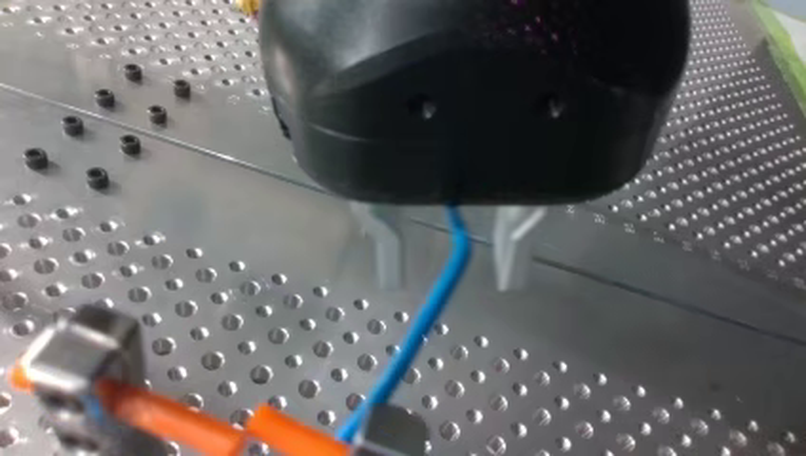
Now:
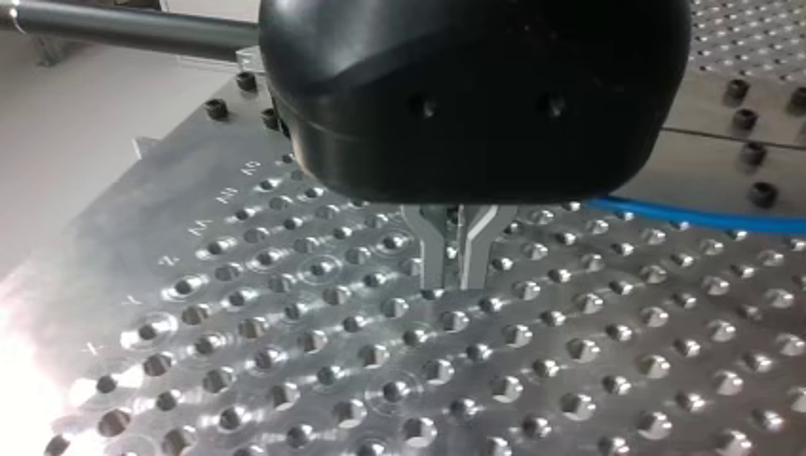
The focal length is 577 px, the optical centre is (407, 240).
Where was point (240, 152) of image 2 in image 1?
out of view
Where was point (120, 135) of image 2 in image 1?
out of view
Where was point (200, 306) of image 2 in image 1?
out of view
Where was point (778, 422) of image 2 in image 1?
out of view
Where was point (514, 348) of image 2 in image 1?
out of view
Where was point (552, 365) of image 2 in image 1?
out of view
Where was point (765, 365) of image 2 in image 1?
out of view
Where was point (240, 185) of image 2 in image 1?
out of view
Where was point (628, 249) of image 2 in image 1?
out of view
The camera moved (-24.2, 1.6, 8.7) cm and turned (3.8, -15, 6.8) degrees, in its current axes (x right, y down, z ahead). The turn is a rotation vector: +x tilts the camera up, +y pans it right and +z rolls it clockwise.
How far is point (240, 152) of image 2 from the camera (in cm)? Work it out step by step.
Same point in image 1: out of view, so can't triangulate
Depth ≈ 26.2 cm
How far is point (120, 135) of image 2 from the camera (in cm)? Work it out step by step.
Same point in image 1: out of view, so can't triangulate
Depth ≈ 152.8 cm
